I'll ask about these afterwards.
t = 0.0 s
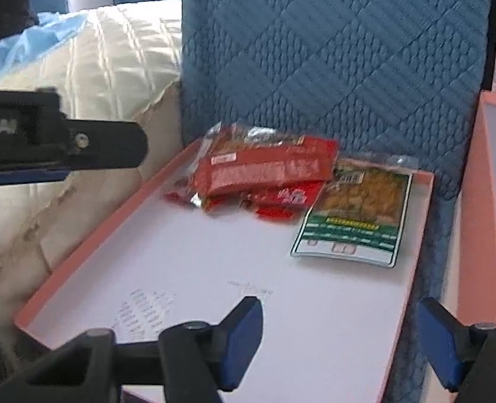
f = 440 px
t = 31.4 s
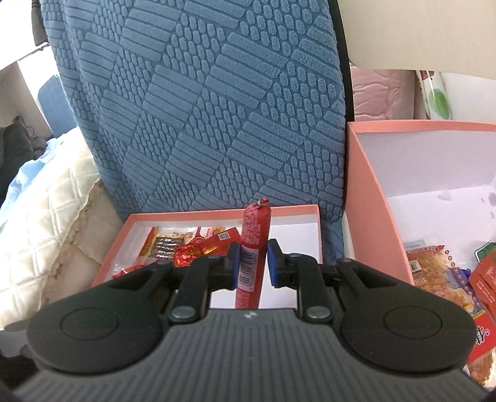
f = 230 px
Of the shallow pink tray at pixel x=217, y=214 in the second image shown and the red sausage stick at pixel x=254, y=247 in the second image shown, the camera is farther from the shallow pink tray.
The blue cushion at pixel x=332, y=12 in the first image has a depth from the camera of 42.8cm.
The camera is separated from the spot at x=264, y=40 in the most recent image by 17.9cm.
